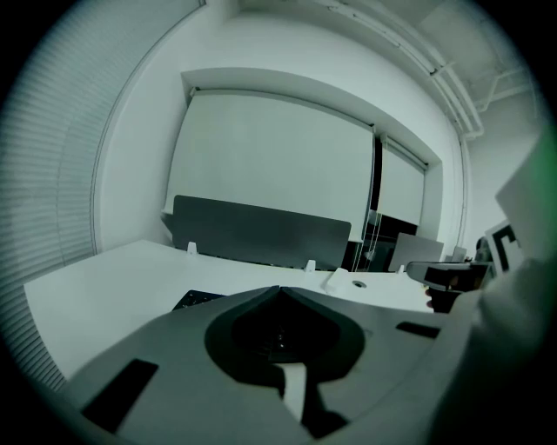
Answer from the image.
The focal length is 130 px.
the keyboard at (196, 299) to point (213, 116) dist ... 90.7 centimeters
